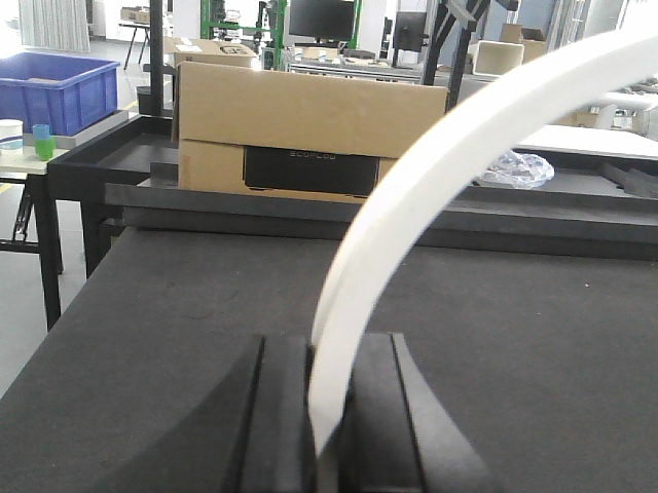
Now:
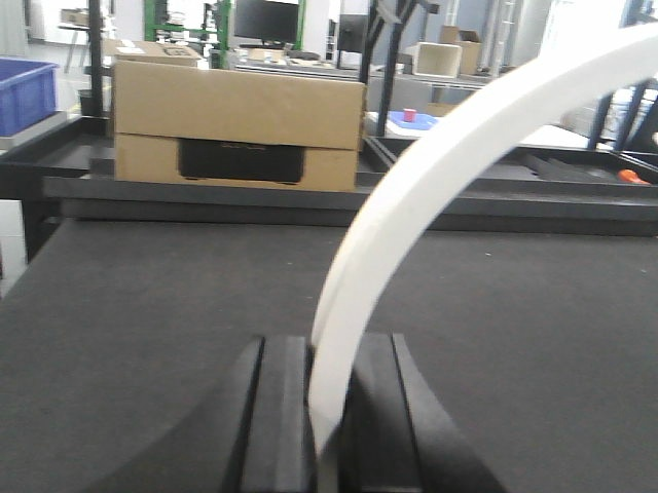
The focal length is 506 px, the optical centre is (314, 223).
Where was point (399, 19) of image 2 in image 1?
[472, 16]
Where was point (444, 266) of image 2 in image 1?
[534, 296]
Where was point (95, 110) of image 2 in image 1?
[154, 108]
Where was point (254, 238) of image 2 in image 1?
[321, 255]
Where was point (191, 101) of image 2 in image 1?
[260, 106]
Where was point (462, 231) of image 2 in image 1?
[548, 254]
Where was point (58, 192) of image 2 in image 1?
[119, 200]
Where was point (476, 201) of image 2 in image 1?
[565, 222]
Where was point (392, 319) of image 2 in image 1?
[482, 361]
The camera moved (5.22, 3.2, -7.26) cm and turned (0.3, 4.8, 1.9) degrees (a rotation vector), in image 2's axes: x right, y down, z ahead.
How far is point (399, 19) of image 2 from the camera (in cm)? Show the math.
Same point in image 1: (472, 16)
Lens distortion: small
Without the rotation = (472, 16) rotated by (-0.3, -4.8, -1.9) degrees = (420, 19)
Shift in x = 420 - 399 = 21 px
Pixels from centre = 420 - 314 = 106 px
Depth = (focal length * move right - pixels from centre * move ahead) / shift = (506 * 5.22 - 106 * (-7.26)) / 21 = (2641.32 - (-769.56)) / 21 = 3410.88 / 21 = 162.4 cm
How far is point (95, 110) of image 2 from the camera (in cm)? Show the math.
Same point in image 1: (154, 108)
Lens distortion: small
Without the rotation = (154, 108) rotated by (-0.3, -4.8, -1.9) degrees = (102, 113)
Shift in x = 102 - 95 = 7 px, too small to triangulate
Depth by eye: about 188.1 cm
